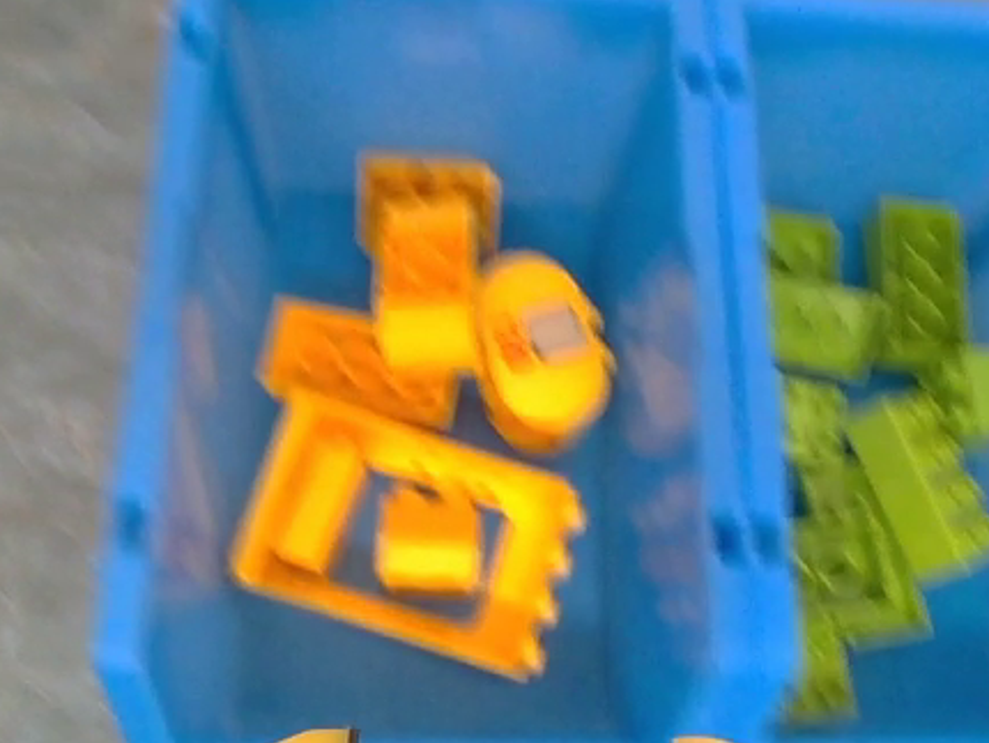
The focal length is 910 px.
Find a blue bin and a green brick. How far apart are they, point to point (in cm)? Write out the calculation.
Blue bin: pixel (311, 51), depth ~ 28.4 cm
Green brick: pixel (914, 235), depth ~ 35.6 cm
Offset in the image plane ~ 22.7 cm
Depth offset = 35.6 - 28.4 = 7.2 cm
Straight-line distance = sqrt(offset in the image plane**2 + depth offset**2) = sqrt(22.7**2 + 7.2**2) = 23.8 cm
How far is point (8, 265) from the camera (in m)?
0.336
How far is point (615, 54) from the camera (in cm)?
28.3
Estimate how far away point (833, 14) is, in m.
0.270
